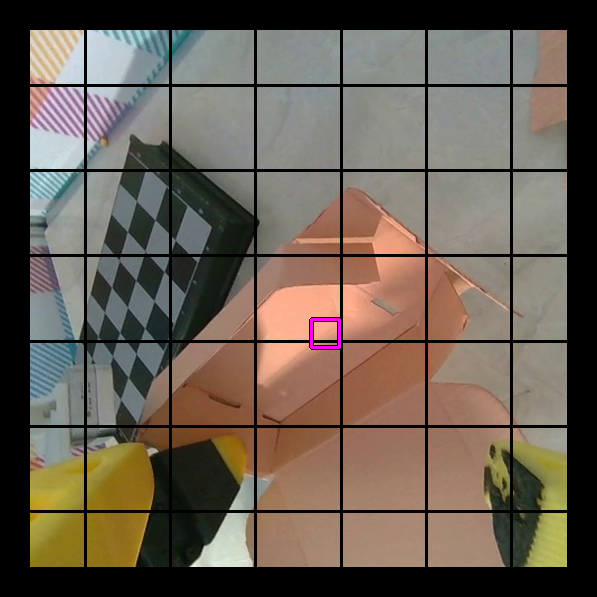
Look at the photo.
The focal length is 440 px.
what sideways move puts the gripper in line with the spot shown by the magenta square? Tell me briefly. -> Approximately 0.3 inches to the right.
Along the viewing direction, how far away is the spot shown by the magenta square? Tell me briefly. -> Roughly 10.6 inches from the viewpoint.
